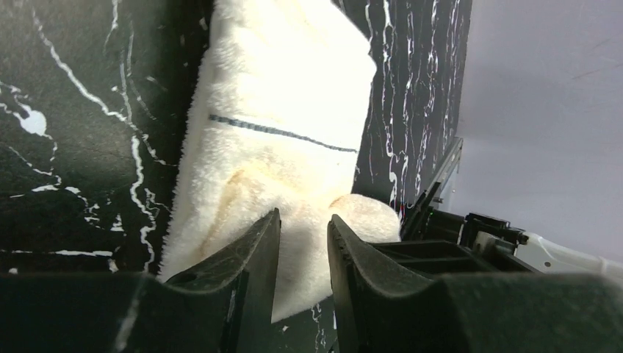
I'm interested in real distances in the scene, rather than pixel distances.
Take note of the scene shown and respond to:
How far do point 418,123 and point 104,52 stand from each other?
38.1 cm

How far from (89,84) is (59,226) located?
0.147ft

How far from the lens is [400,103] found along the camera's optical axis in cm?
34.2

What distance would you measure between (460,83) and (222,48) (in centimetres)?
59.3

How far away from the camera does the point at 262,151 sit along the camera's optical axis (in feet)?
0.467

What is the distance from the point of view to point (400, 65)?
1.047 feet

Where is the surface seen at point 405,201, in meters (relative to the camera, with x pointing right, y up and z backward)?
(0.136, -0.030, -0.433)

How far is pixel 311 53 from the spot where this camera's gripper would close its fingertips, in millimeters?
87

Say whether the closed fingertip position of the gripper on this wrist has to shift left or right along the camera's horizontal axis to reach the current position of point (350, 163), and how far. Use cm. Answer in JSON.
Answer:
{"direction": "right", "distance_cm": 3.3}

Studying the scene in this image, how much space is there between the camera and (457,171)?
2.485ft

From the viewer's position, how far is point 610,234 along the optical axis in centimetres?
65.6

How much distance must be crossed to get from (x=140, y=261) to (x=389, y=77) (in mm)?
259

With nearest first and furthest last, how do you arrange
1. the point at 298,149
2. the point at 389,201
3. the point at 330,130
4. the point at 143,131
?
the point at 143,131, the point at 298,149, the point at 330,130, the point at 389,201

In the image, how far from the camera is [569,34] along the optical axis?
0.538 metres

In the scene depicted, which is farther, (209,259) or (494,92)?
(494,92)

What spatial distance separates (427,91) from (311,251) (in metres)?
0.345

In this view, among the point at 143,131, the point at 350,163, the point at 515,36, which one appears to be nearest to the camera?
the point at 143,131

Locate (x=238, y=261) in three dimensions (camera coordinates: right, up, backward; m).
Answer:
(-0.019, -0.023, -0.088)

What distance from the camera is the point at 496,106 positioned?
652 millimetres

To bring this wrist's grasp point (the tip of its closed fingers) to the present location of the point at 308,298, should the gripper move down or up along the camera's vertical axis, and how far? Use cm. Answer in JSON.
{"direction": "down", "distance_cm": 4.2}

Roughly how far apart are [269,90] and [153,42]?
0.049 meters

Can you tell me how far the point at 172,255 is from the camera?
12.6cm

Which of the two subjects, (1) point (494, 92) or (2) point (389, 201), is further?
(1) point (494, 92)

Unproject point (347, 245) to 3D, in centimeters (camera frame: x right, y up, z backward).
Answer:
(1.4, -2.1, -10.3)

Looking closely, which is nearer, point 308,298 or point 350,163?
point 308,298

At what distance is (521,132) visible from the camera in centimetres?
65.1

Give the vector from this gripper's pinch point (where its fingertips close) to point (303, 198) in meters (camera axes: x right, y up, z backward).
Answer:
(0.001, 0.009, -0.022)
